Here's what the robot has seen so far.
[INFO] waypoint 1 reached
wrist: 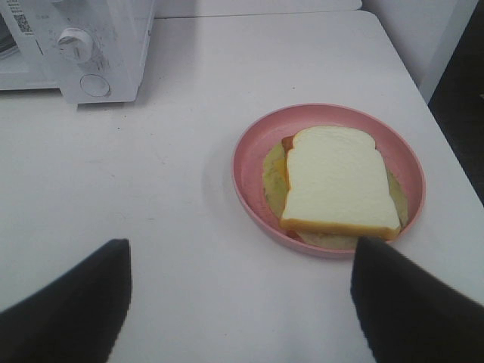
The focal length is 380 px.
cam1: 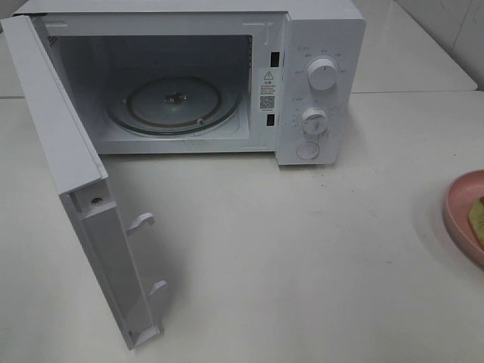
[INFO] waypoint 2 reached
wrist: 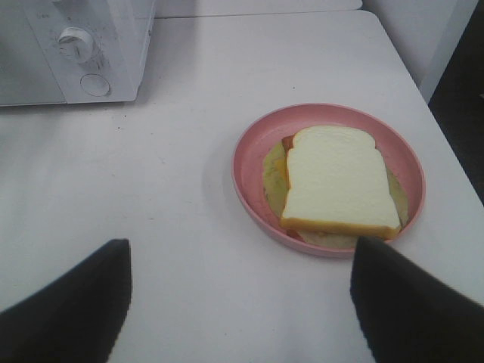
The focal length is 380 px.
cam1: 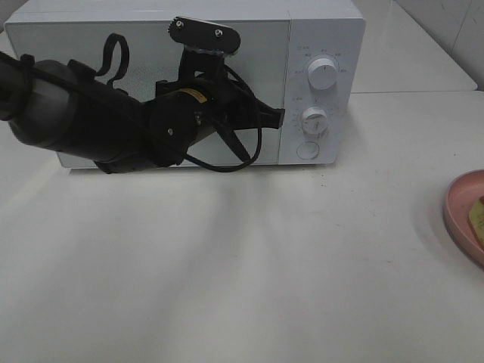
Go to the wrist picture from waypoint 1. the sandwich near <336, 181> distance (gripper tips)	276 mm
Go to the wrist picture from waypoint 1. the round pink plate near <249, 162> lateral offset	right by 16 mm
